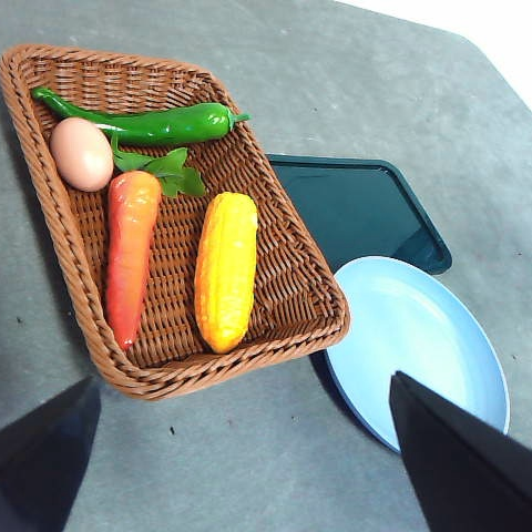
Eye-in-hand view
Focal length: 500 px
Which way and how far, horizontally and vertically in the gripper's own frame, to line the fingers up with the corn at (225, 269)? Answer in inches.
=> left by 0.6, down by 2.3
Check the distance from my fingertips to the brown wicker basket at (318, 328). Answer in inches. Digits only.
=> 9.7
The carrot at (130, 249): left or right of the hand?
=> left
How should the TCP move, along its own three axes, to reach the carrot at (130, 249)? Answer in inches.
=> left by 3.2, down by 1.6, forward by 9.0
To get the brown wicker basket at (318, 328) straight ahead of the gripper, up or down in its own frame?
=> down
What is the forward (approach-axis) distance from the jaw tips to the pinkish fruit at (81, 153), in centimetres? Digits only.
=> 27.3
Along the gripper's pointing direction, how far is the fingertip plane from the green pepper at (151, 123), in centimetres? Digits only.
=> 34.2
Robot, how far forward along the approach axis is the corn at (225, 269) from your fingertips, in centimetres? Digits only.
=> 23.5
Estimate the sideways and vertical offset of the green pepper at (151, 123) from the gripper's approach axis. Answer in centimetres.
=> left by 8.3, up by 3.5
